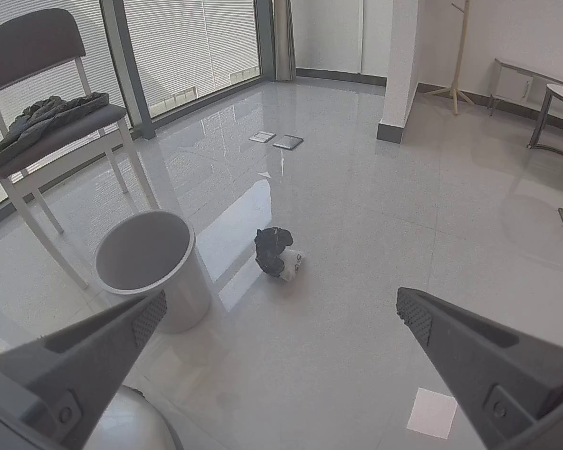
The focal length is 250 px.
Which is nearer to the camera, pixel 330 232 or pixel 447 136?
pixel 330 232

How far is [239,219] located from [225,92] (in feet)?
4.957

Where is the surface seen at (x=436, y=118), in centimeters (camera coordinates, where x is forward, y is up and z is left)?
(140.6, 68.2, -107.9)

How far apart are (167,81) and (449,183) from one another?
1.835 metres

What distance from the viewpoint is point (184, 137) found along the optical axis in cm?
136.2

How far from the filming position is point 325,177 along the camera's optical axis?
3.300ft

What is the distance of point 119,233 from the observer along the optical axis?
514 millimetres

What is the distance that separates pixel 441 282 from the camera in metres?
0.630

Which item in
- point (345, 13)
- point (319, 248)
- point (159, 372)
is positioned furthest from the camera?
point (345, 13)

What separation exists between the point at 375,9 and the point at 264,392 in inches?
102.76

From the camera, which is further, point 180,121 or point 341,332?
point 180,121

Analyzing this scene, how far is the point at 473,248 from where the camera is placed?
27.16 inches

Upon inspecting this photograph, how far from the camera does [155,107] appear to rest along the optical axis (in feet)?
4.772

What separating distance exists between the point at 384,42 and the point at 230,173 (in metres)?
1.936

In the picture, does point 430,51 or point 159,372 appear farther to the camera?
point 430,51

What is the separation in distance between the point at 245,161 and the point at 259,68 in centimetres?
164.1

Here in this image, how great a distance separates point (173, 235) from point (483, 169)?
1340 millimetres

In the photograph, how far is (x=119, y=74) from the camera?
1.103 meters

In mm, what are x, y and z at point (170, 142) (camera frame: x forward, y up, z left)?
(1322, 469, 664)

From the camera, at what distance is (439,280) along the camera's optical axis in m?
0.635

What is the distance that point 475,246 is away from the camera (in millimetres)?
693

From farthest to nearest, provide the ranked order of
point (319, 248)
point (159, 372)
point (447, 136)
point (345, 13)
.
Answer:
point (345, 13) > point (447, 136) > point (319, 248) > point (159, 372)

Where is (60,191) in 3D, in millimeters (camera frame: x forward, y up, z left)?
(1003, 115, 1154)
